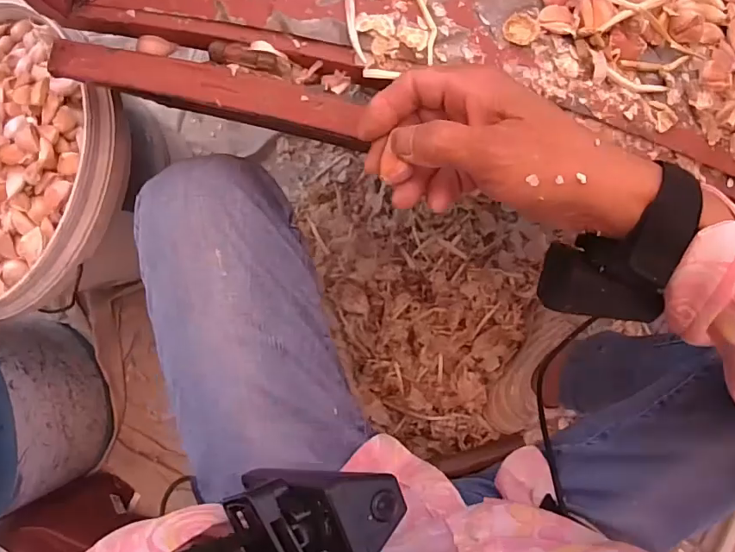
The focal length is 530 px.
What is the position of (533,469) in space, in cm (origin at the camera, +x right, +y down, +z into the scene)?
(13.3, 15.2, 38.4)

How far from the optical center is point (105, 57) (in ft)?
0.976

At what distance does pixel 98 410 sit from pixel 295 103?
0.580m

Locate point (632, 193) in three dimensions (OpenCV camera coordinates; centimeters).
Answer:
(11.5, -3.3, 20.6)

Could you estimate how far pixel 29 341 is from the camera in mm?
569

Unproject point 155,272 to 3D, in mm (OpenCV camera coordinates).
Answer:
(-147, -1, 351)

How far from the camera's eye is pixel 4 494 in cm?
43.8

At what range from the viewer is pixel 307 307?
0.395m

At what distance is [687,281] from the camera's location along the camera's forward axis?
0.217m

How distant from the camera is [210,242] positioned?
1.123 feet

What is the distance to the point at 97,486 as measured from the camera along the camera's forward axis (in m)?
0.755

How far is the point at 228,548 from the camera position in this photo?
0.169 metres

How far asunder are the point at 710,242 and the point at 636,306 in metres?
0.066

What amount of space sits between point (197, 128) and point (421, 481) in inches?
23.61

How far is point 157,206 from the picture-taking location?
0.344 m

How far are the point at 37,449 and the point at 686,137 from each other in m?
0.703
